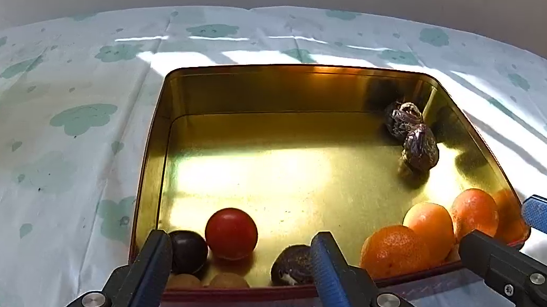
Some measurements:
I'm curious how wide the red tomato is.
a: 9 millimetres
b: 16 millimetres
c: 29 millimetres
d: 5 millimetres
c: 29 millimetres

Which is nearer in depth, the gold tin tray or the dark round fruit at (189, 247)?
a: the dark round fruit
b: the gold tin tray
a: the dark round fruit

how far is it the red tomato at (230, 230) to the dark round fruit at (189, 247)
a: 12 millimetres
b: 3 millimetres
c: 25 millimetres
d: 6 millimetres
c: 25 millimetres

